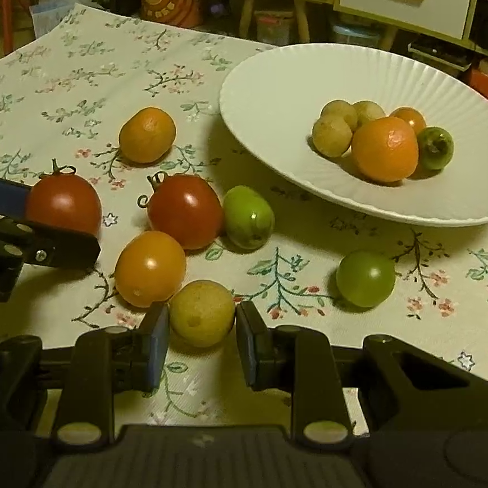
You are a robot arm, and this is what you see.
In the frame, which way do you look from the yellow-orange tomato at [150, 269] to find the white ribbed plate at [261, 96]: down or up?
up
The white ribbed plate at [261, 96]: which way does the yellow-orange tomato at [150, 269] have to move to get there, right or left?
right
Is the orange at [147, 134] too wide to grasp if the fingers open to 0.71in? Return a boolean.
True
From the camera's view, does the orange at [147, 134] sit to the right or to the left of the white ribbed plate at [261, 96]?
left
depth check: moving the white ribbed plate at [261, 96] to the small tan fruit at [203, 311], does it go closer to the camera or farther from it?
closer
In the picture, would the green fruit at [249, 217] be moved right or left to get to the orange at [147, 134]?
left
Is the green fruit at [249, 217] too wide to be grasped by fingers that can open only to 0.5in? Return a boolean.
True
